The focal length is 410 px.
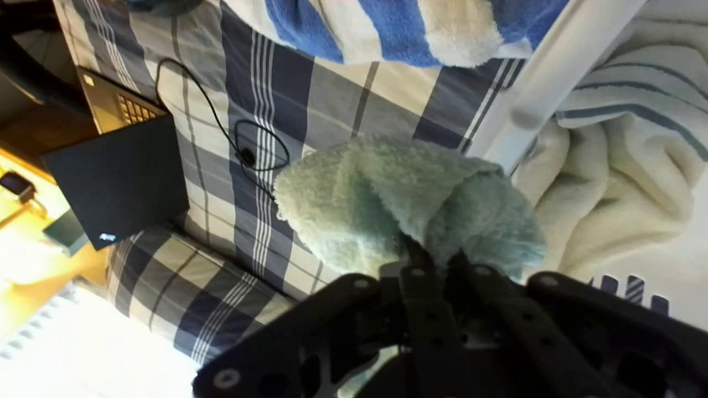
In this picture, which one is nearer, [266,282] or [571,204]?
[571,204]

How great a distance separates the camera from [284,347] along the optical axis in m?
0.092

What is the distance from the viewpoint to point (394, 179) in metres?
0.155

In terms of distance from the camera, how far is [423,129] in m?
0.556

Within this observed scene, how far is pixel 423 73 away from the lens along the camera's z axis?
50.1 cm

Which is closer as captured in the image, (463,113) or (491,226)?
(491,226)

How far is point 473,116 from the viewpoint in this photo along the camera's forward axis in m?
0.517

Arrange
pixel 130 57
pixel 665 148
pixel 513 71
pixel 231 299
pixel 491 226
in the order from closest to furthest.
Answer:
pixel 491 226
pixel 665 148
pixel 513 71
pixel 130 57
pixel 231 299

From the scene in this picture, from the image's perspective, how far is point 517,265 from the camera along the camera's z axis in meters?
0.159

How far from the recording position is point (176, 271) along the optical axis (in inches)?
43.88

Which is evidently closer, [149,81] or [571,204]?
[571,204]

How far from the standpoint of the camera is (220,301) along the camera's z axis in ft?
3.598

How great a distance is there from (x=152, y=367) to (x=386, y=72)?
1229 mm

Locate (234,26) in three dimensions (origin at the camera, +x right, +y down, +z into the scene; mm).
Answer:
(-170, -245, 567)

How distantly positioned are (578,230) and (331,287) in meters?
0.336

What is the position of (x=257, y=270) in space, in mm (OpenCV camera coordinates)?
(-273, 188, 1119)

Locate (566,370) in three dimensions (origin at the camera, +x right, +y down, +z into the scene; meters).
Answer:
(0.040, 0.032, 0.077)

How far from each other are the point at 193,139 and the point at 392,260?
0.748m

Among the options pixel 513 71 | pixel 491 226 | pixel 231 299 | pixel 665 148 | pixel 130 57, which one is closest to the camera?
pixel 491 226

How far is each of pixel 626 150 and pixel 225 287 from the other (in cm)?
100.9

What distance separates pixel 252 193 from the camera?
2.812 feet

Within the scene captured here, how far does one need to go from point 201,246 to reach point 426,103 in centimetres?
87.9

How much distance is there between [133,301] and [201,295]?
210mm
